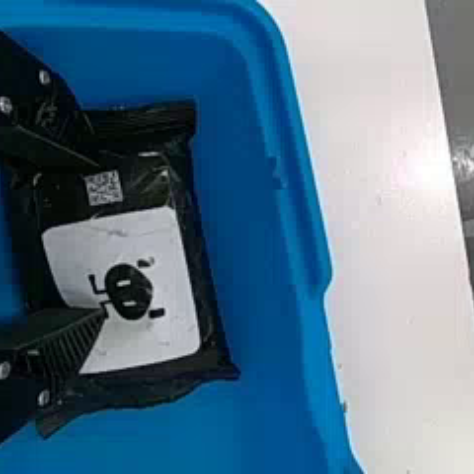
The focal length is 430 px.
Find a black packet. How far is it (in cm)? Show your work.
Pixel: (109, 243)
Endpoints: (22, 281), (205, 251)
Size in pixels = √((205 − 22)² + (281 − 251)²) = 185 px
True size ≈ 8.9 cm
Depth = focal length × true size / size in pixels = 430 × 8.9 / 185 = 20.7 cm
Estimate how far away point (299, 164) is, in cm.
17.0
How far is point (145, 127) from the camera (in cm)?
20.8
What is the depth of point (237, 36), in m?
0.173
